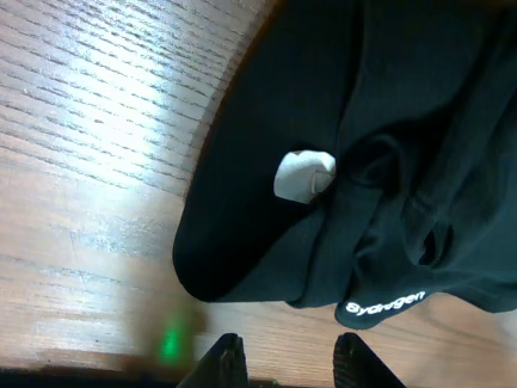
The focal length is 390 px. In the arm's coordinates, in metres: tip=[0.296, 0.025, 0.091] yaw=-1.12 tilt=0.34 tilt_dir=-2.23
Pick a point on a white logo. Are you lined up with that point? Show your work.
White logo: pixel (355, 309)
Spot straight below the gripper: (254, 143)
Offset right in the picture ≈ 0.048 m
Offset up in the picture ≈ -0.094 m
Picture right, in the arm's axes = (cos(yaw), sin(yaw)) = (cos(-1.12), sin(-1.12)) = (0.436, -0.900)
Picture up, in the arm's axes = (-sin(yaw), cos(yaw)) = (0.900, 0.436)
Move = offset right * picture right + offset up * picture up = 0.048 * (0.436, -0.900) + (-0.094) * (0.900, 0.436) = (-0.064, -0.084) m
New position = tip + move = (0.296, 0.025) + (-0.064, -0.084) = (0.232, -0.059) m
Distance to move = sqrt((-0.064)^2 + (-0.084)^2) = 0.106 m
Lined up (within 0.02 m)? 0.106 >= 0.02, so no
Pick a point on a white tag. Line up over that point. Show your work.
White tag: pixel (305, 177)
Spot straight below the gripper: (254, 143)
Offset right in the picture ≈ 0.021 m
Offset up in the picture ≈ -0.017 m
Picture right, in the arm's axes = (cos(yaw), sin(yaw)) = (cos(-1.12), sin(-1.12)) = (0.436, -0.900)
Picture up, in the arm's axes = (-sin(yaw), cos(yaw)) = (0.900, 0.436)
Move = offset right * picture right + offset up * picture up = 0.021 * (0.436, -0.900) + (-0.017) * (0.900, 0.436) = (-0.006, -0.026) m
New position = tip + move = (0.296, 0.025) + (-0.006, -0.026) = (0.290, -0.001) m
Distance to move = sqrt((-0.006)^2 + (-0.026)^2) = 0.027 m
Lined up before the move (within 0.02 m)? 0.027 >= 0.02, so no
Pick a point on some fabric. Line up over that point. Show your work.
Fabric: pixel (496, 198)
Spot straight below the gripper: (254, 143)
Offset right in the picture ≈ 0.103 m
Offset up in the picture ≈ -0.021 m
Picture right, in the arm's axes = (cos(yaw), sin(yaw)) = (cos(-1.12), sin(-1.12)) = (0.436, -0.900)
Picture up, in the arm's axes = (-sin(yaw), cos(yaw)) = (0.900, 0.436)
Move = offset right * picture right + offset up * picture up = 0.103 * (0.436, -0.900) + (-0.021) * (0.900, 0.436) = (0.026, -0.102) m
New position = tip + move = (0.296, 0.025) + (0.026, -0.102) = (0.322, -0.077) m
Distance to move = sqrt(0.026^2 + (-0.102)^2) = 0.105 m
Lined up before the move (within 0.02 m)? 0.105 >= 0.02, so no
